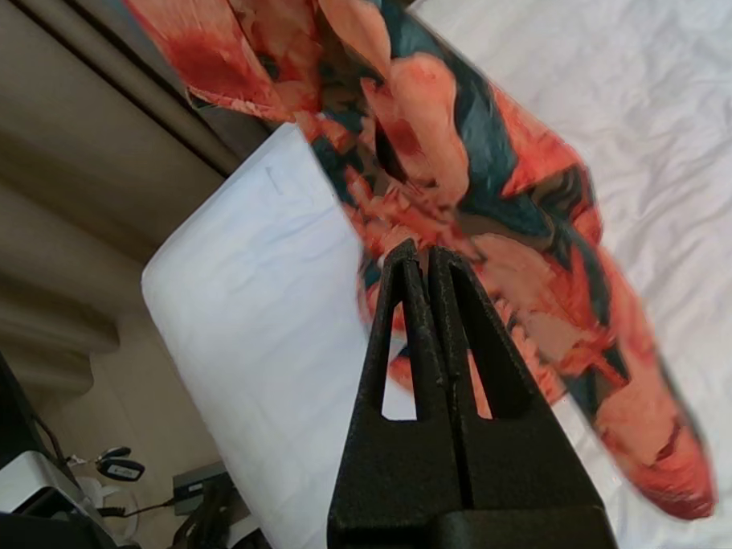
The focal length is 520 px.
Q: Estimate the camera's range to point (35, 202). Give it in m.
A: 1.384 m
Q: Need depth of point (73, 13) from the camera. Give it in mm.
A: 1237 mm
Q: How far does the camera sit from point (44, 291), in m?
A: 1.584 m
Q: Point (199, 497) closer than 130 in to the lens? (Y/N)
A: Y
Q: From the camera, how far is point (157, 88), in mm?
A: 1463 mm
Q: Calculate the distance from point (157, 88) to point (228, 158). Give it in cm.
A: 32.6 cm
